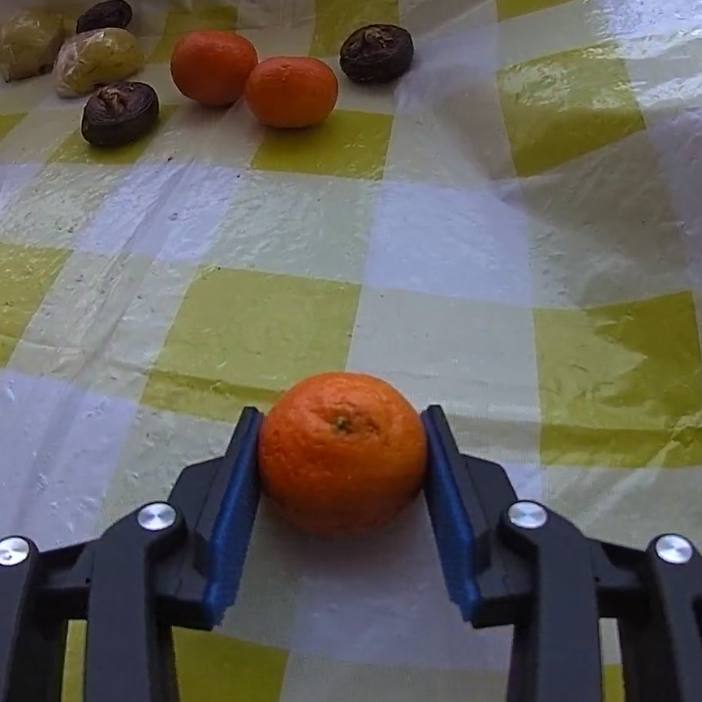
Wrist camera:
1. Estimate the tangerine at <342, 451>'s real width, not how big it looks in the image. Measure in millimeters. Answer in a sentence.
The tangerine at <342, 451> measures 36 mm across.
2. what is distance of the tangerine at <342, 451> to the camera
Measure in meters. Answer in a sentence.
The tangerine at <342, 451> has a depth from the camera of 0.096 m.
